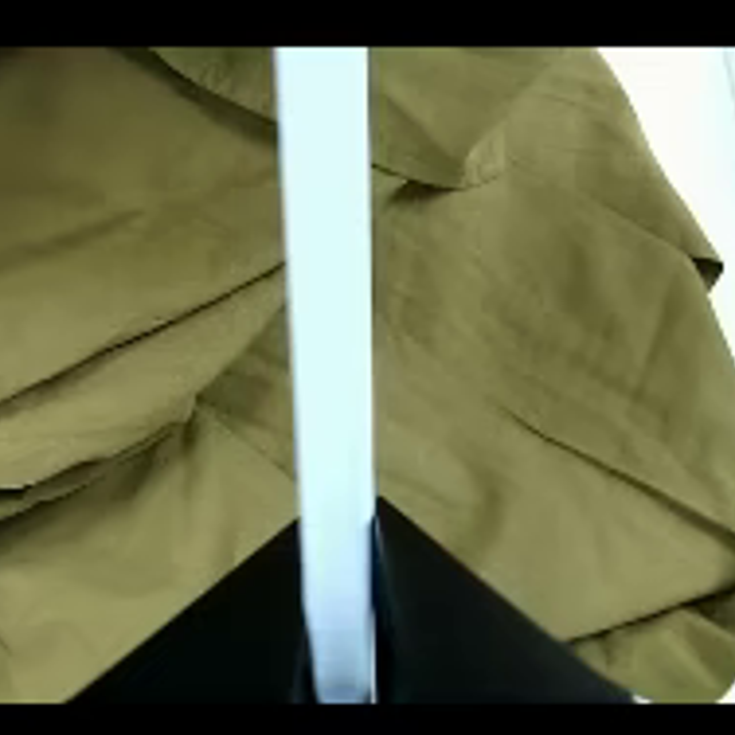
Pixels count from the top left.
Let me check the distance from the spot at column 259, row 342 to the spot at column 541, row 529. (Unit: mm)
118 mm
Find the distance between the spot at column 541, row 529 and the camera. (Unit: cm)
32.8 cm
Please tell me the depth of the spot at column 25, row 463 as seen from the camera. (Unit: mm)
264 mm
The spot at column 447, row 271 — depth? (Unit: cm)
35.0 cm
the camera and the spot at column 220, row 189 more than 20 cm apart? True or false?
true
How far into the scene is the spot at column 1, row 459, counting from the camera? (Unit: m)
0.262 m
